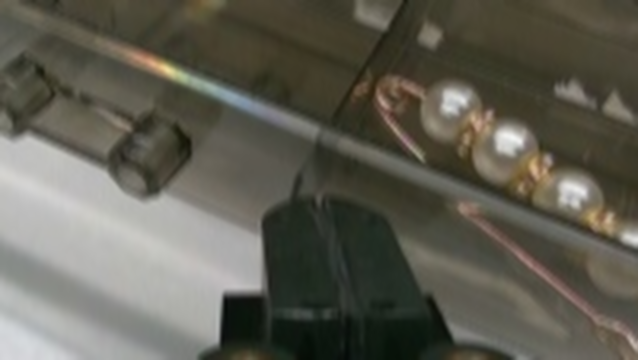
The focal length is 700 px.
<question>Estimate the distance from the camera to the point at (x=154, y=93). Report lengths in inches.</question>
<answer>4</answer>
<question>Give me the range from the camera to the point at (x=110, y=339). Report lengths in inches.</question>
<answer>6</answer>
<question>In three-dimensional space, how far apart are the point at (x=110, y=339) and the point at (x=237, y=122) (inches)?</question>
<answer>3</answer>
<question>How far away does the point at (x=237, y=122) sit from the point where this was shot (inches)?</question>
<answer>4</answer>
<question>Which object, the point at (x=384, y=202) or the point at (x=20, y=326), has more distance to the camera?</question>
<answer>point at (x=20, y=326)</answer>
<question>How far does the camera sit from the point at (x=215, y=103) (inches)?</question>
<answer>4</answer>
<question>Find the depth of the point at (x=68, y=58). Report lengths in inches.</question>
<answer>4</answer>
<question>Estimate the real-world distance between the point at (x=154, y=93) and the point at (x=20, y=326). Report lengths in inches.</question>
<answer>3</answer>
